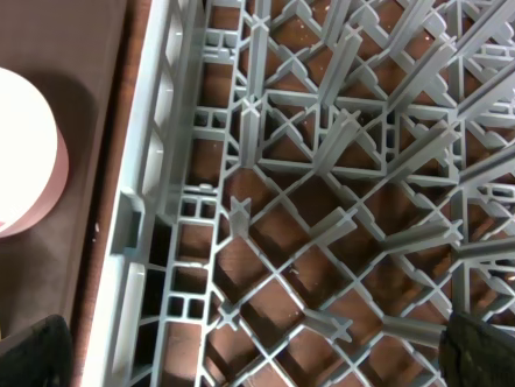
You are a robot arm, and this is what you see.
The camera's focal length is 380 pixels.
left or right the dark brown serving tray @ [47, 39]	left
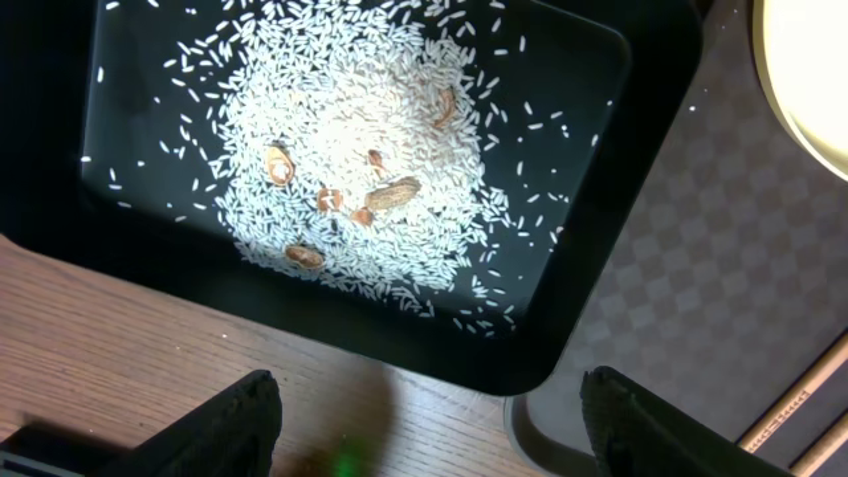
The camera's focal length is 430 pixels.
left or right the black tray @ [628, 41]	right
